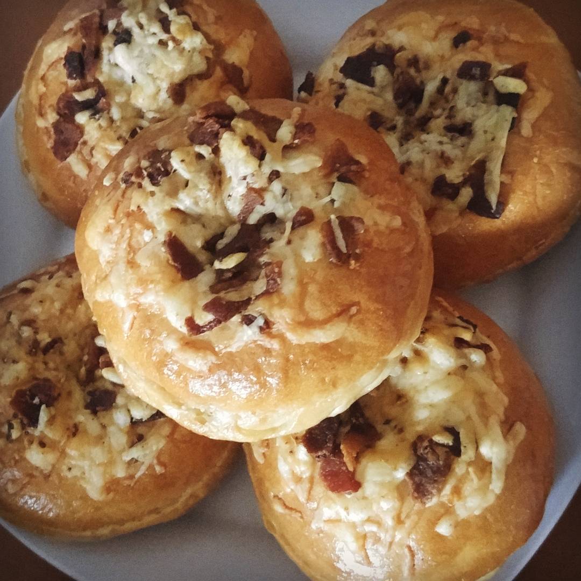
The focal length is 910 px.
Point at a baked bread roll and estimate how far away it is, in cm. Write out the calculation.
Location: (255, 266)
Edge pixels: (84, 289), (427, 239)
Span in the image = √((427 - 84)² + (289 - 239)²) = 347 px
Actual span ≈ 9.5 cm
Distance from the camera = focal length × actual span / span in the image = 910 × 9.5 / 347 = 24.9 cm
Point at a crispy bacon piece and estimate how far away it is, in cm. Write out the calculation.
Location: (339, 441)
Edge pixels: (329, 489), (354, 403)
Span in the image = √((354 - 329)² + (489 - 403)²) = 90 px
Actual span ≈ 2.7 cm
Distance from the camera = focal length × actual span / span in the image = 910 × 2.7 / 90 = 27.3 cm
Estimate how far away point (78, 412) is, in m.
0.29
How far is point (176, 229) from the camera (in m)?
0.25
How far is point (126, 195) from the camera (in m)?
0.26
